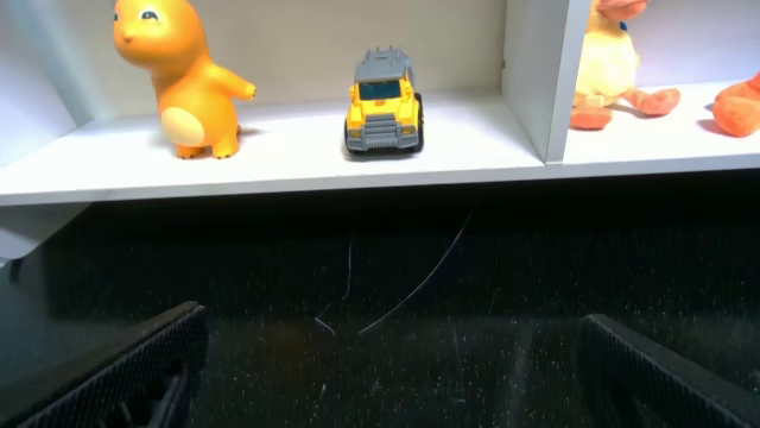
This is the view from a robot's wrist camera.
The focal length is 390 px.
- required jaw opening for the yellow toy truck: 5.7 cm
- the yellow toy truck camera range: 29.5 cm
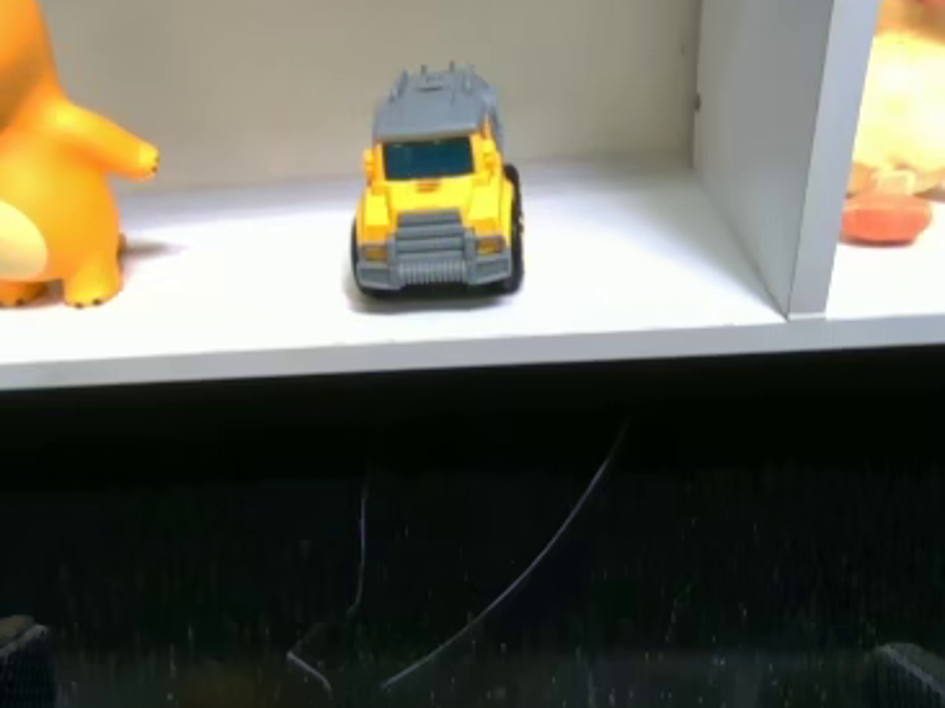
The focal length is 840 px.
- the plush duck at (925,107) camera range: 33.4 cm
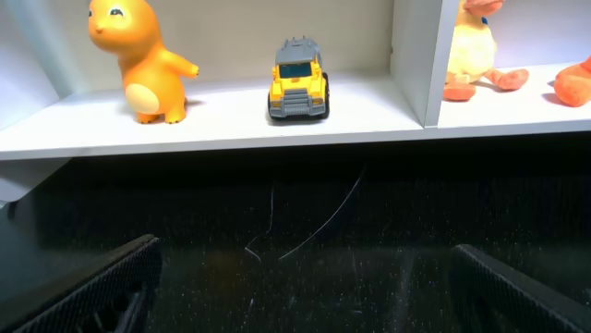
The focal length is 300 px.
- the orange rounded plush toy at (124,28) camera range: 28.3 cm
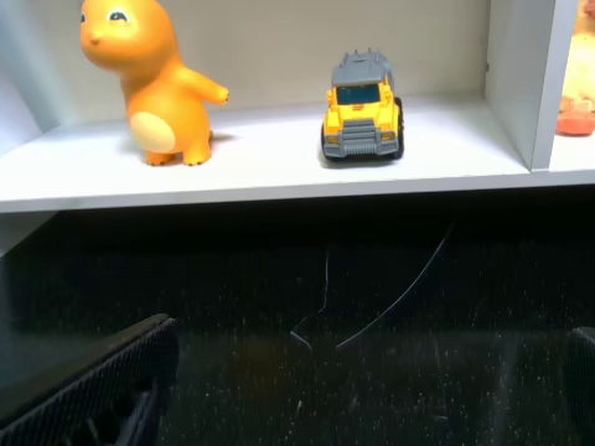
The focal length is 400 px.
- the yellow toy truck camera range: 29.5 cm
